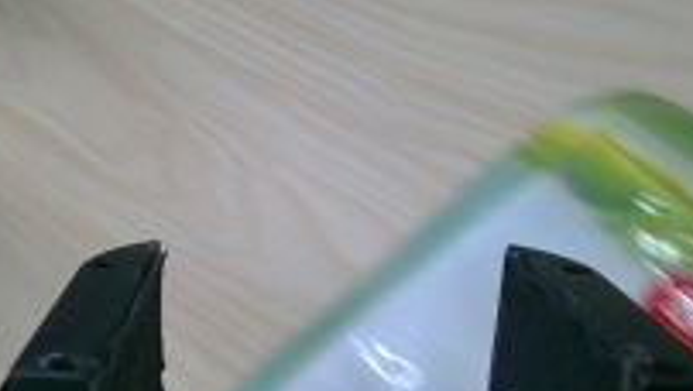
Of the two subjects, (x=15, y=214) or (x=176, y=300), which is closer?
(x=176, y=300)

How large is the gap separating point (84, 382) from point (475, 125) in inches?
7.63

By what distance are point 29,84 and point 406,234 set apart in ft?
0.583

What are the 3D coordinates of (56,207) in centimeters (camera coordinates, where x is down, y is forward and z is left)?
(0.4, 25.9, 10.5)

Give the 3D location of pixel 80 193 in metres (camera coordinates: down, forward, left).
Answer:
(-0.001, 0.261, 0.096)

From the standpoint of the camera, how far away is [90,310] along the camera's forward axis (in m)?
0.080

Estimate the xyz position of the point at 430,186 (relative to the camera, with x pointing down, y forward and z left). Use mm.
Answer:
(-2, 234, -25)

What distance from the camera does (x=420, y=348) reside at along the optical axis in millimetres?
165

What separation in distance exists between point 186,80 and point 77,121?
46 mm

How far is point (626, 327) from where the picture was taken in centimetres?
8.0

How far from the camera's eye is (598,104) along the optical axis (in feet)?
0.782

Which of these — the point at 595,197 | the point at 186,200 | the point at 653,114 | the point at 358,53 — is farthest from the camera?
the point at 358,53

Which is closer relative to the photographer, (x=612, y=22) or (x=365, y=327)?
(x=365, y=327)

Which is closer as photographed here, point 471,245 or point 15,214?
point 471,245

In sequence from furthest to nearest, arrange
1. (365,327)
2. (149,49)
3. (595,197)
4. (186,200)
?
(149,49)
(186,200)
(595,197)
(365,327)

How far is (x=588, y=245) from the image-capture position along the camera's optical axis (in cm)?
18.6

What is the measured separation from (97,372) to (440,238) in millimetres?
129

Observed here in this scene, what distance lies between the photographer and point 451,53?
26.3 centimetres

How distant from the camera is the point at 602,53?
9.90 inches

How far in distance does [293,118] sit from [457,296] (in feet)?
0.357

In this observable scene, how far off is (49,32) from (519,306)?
281 millimetres

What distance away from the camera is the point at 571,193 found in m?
0.194

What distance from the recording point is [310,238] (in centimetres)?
23.1
